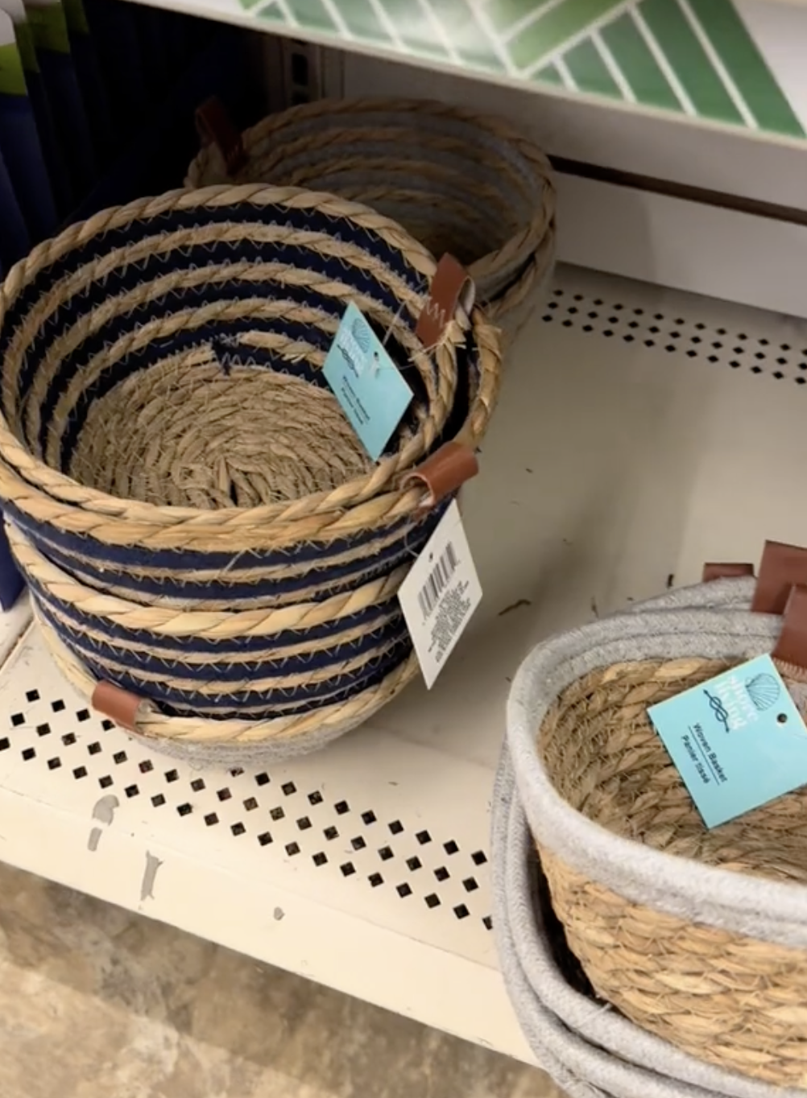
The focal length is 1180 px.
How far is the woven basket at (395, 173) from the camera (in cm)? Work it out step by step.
Edge pixels: (201, 106), (551, 275)
True size ≈ 31.3 cm
Size in pixels = √((551 - 201)² + (275 - 106)²) = 389 px
Distance from the camera = focal length · true size / size in pixels = 1180 · 31.3 / 389 = 94.9 cm
